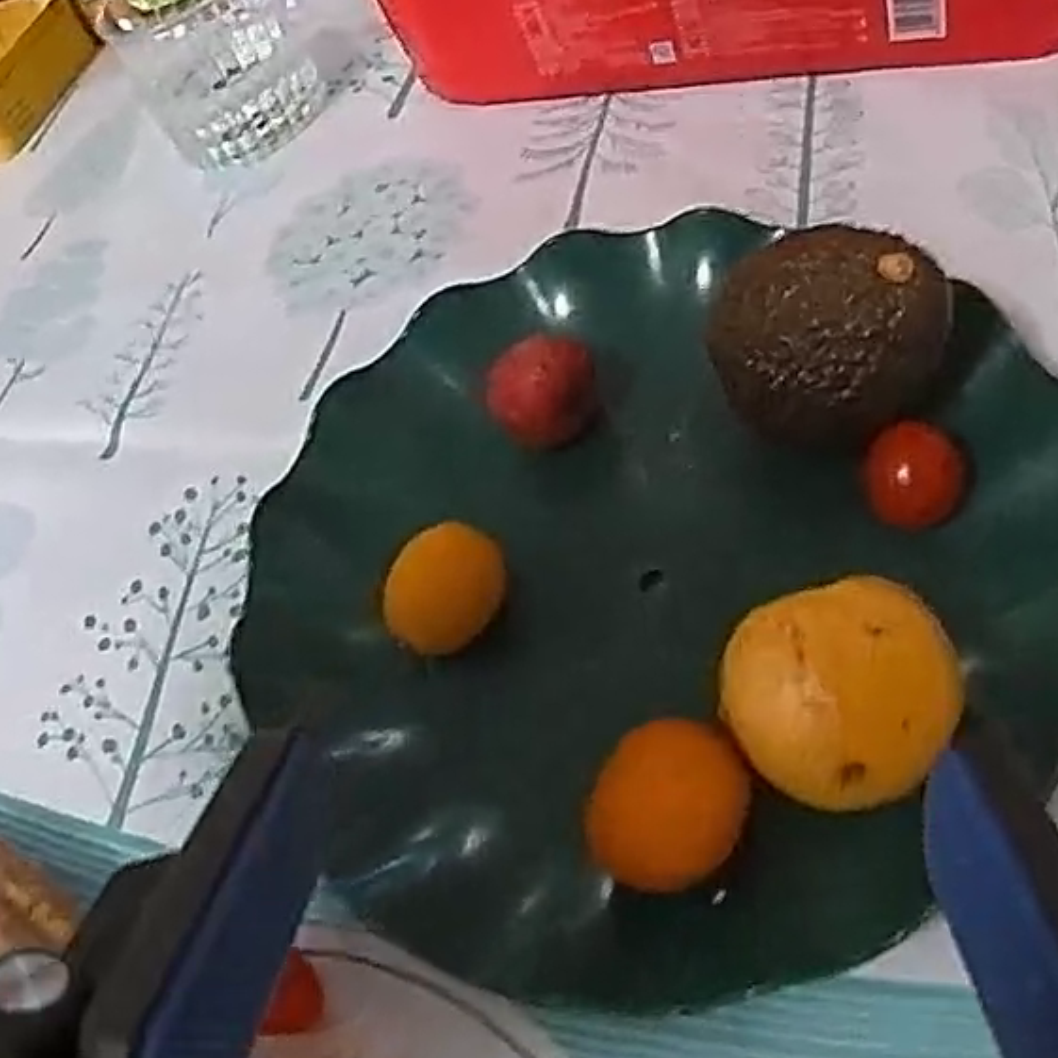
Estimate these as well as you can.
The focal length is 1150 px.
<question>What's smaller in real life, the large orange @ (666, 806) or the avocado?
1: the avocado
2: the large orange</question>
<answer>2</answer>
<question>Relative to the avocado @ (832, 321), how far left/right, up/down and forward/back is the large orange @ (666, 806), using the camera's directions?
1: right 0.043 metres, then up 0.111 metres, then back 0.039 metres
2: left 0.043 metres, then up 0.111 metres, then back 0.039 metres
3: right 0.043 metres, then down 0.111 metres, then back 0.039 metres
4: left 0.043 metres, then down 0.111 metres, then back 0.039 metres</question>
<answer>4</answer>
